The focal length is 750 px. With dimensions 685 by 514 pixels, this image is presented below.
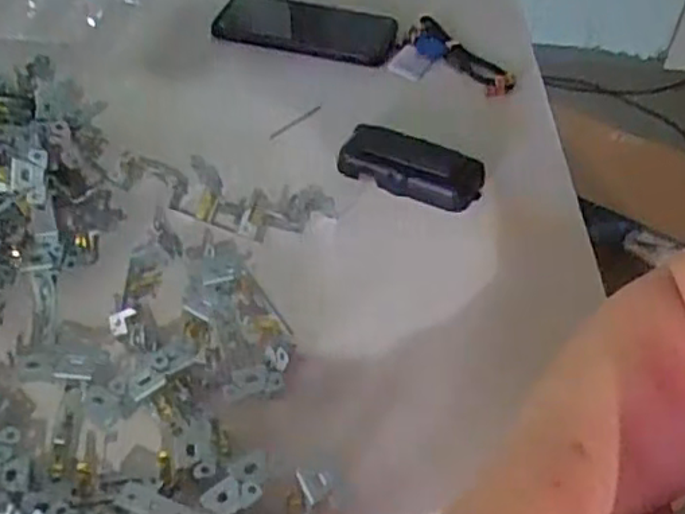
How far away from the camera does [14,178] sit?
46.4 cm

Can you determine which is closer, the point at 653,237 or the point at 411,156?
the point at 411,156

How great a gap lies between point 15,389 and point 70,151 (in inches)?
6.95

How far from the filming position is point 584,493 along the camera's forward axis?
0.294 metres

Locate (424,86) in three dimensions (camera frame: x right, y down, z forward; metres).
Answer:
(0.074, -0.153, 0.679)

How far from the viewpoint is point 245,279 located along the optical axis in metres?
0.469

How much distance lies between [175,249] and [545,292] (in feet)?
0.813

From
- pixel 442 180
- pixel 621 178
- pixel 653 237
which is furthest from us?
pixel 621 178

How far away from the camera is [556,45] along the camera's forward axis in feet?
7.553

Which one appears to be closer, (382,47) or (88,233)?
(88,233)

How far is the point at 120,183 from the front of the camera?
0.537m

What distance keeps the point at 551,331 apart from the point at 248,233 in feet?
0.688

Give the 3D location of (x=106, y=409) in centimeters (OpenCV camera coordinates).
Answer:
(-12.6, 8.2, 40.2)

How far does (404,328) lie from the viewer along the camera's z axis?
1.563 ft

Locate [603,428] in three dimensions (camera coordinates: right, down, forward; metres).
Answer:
(0.114, 0.075, 0.322)

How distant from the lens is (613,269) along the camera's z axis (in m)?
1.064

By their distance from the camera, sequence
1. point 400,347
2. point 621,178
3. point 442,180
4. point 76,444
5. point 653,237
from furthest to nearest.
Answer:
1. point 621,178
2. point 653,237
3. point 442,180
4. point 400,347
5. point 76,444

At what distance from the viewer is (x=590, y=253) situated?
523 mm

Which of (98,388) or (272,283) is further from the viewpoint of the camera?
(272,283)

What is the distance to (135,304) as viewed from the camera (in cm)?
46.8

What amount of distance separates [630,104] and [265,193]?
2196 mm

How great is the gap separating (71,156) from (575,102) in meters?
2.291

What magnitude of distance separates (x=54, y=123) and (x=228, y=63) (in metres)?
0.221
